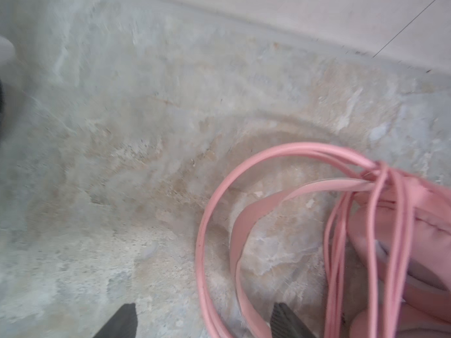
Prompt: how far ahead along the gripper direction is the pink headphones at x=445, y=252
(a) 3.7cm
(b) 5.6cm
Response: a

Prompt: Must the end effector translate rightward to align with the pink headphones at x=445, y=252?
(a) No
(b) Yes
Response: b

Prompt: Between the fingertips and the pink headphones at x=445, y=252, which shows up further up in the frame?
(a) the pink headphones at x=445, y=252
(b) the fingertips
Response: a

